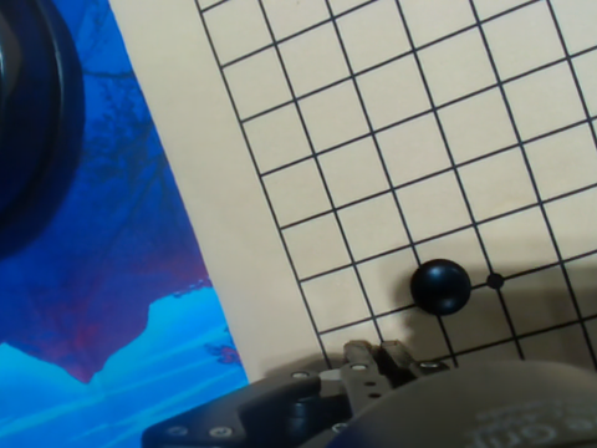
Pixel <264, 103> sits 222 mm from the camera.
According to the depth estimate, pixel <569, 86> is 202 mm from the camera.
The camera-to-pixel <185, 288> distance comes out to 236 mm.
